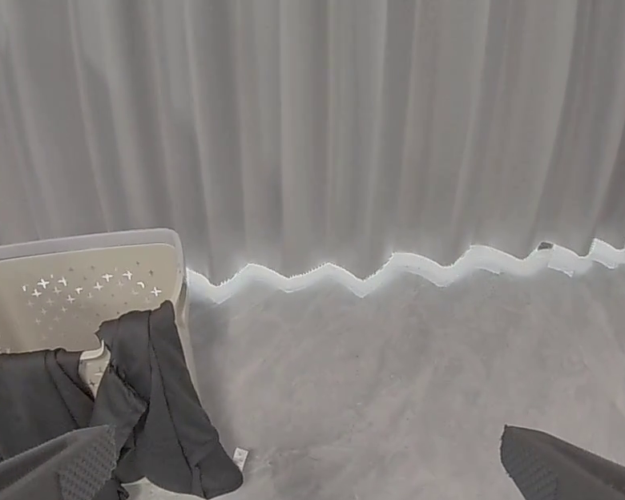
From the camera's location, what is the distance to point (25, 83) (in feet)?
2.56

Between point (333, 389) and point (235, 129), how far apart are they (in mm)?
600

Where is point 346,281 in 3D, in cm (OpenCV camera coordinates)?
(9.4, 8.7, 114.3)

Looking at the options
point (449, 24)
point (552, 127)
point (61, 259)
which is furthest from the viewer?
point (552, 127)

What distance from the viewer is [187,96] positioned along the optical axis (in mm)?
853

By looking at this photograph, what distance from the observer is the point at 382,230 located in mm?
1057

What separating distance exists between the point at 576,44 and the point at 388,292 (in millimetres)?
791

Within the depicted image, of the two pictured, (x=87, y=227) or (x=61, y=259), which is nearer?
(x=61, y=259)

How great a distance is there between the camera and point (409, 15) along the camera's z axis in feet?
2.64

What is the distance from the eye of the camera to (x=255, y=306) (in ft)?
3.46

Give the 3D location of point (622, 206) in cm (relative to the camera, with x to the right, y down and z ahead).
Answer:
(96.6, -12.3, 112.2)

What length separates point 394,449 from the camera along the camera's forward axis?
0.70m

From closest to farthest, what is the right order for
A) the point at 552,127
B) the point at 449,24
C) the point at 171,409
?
the point at 171,409
the point at 449,24
the point at 552,127

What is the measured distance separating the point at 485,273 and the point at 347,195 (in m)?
0.48

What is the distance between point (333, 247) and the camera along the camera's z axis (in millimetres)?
1105

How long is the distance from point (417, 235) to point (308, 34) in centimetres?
59.4

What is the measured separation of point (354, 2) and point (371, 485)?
3.024 feet

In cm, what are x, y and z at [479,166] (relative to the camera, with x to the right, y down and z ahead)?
(42.1, -20.7, 100.0)

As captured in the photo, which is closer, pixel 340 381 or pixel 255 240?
pixel 340 381

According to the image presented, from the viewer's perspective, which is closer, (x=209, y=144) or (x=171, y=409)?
(x=171, y=409)

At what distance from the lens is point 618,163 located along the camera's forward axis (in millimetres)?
1036

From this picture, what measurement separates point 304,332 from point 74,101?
78.5 cm

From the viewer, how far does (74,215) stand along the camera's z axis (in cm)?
99.2
